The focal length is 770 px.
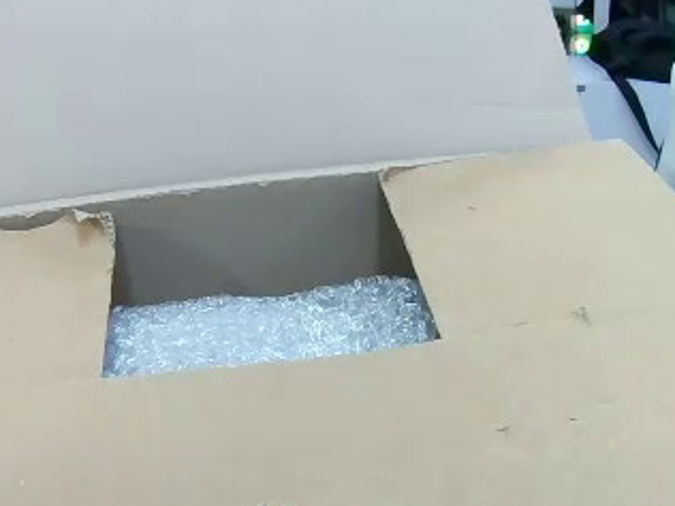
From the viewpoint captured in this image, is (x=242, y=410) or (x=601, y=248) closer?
(x=242, y=410)

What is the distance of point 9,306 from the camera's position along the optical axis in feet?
0.841

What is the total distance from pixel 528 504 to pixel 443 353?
0.192 ft

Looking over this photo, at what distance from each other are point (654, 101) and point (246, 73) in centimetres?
173.3

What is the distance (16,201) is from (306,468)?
0.716ft

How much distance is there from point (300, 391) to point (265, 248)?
148 millimetres

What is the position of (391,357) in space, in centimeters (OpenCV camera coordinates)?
(1.6, 3.0, 22.1)

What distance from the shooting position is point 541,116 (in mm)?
365

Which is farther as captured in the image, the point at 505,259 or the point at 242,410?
the point at 505,259

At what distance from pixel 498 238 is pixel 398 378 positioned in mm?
89

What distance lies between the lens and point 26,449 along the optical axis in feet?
0.626

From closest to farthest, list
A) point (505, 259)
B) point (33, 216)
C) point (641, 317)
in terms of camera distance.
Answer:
point (641, 317) → point (505, 259) → point (33, 216)

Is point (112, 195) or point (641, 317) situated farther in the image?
point (112, 195)

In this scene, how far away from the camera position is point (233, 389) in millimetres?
211

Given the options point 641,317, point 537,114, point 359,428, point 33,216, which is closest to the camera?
point 359,428

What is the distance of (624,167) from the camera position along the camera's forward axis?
13.11 inches

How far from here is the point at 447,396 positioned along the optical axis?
0.682 ft

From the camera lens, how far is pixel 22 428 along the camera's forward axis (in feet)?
0.646

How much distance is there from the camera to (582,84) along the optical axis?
1.941 meters

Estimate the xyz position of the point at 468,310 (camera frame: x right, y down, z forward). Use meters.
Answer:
(0.042, 0.018, 0.246)

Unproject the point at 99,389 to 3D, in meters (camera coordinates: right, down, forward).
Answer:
(-0.068, 0.039, 0.210)

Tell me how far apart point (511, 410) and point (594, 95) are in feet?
6.198

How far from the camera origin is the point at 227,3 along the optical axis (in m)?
0.375
